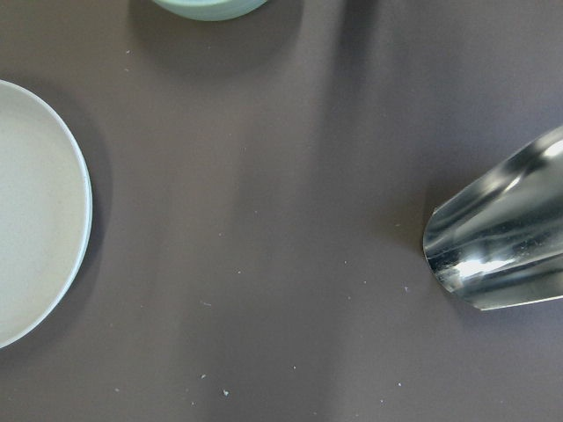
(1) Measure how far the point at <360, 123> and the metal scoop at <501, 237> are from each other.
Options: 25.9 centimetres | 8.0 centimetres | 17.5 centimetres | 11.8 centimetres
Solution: 11.8 centimetres
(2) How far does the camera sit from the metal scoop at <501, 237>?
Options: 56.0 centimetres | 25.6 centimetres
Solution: 25.6 centimetres
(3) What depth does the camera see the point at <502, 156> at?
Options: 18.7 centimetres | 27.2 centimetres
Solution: 27.2 centimetres
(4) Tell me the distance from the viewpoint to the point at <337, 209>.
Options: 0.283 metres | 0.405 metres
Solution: 0.283 metres
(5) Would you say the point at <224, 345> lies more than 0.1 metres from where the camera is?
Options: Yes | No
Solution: Yes
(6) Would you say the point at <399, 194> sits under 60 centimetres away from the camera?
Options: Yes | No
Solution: Yes
